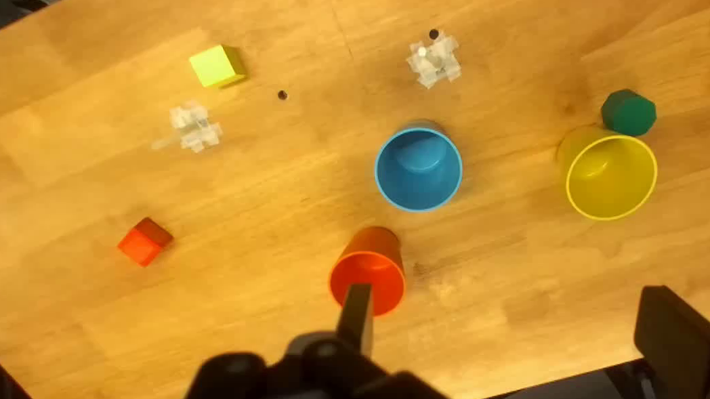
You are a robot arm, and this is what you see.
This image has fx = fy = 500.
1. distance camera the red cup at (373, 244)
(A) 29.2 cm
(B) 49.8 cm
B
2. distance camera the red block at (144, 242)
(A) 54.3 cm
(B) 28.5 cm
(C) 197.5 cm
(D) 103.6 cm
A
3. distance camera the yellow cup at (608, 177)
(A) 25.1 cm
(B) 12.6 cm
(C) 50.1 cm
C
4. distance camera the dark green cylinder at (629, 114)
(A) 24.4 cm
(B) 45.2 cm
B
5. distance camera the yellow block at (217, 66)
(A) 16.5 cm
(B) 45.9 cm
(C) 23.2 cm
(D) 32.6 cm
B
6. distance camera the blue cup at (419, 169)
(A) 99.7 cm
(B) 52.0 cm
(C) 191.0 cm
B
